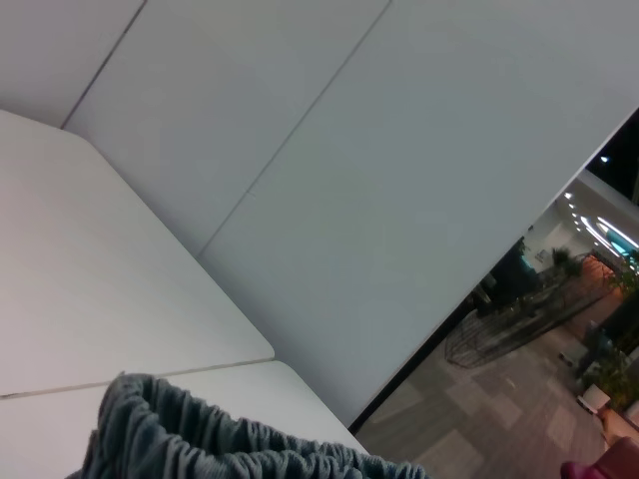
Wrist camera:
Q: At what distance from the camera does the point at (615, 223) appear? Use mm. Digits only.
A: 5991
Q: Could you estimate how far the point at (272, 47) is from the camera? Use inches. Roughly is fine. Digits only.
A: 40
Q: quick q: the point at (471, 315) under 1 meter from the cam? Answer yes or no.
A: No
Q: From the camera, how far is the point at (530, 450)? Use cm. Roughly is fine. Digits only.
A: 356
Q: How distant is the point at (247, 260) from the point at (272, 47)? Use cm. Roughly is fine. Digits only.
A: 36
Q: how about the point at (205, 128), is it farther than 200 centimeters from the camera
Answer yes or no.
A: No
